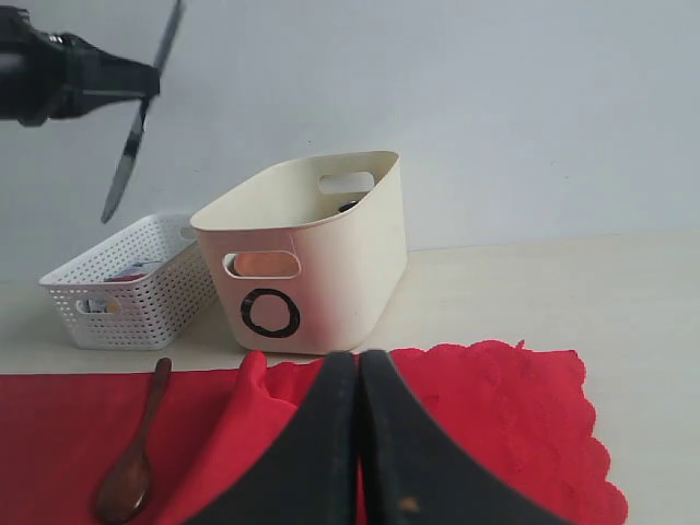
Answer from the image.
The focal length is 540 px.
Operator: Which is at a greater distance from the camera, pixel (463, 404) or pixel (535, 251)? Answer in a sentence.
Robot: In terms of distance to the camera, between pixel (463, 404) and pixel (535, 251) the larger belongs to pixel (535, 251).
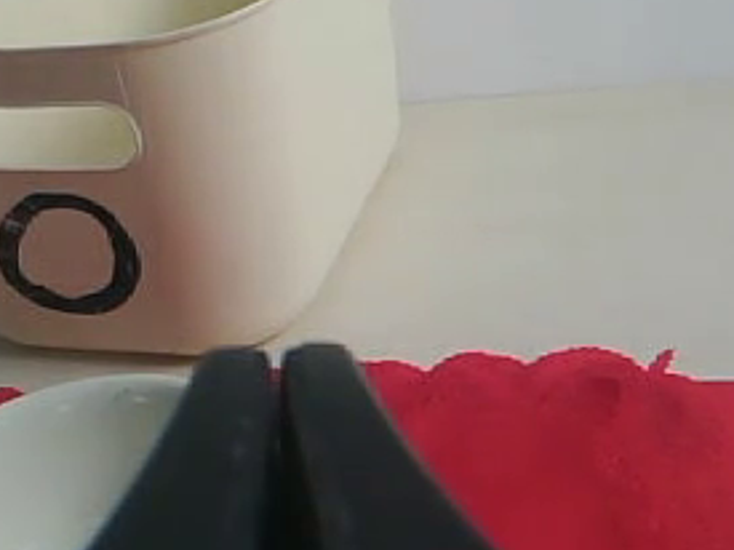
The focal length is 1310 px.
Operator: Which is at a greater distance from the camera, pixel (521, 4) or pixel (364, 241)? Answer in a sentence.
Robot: In terms of distance to the camera, between pixel (521, 4) and pixel (364, 241) the larger belongs to pixel (521, 4).
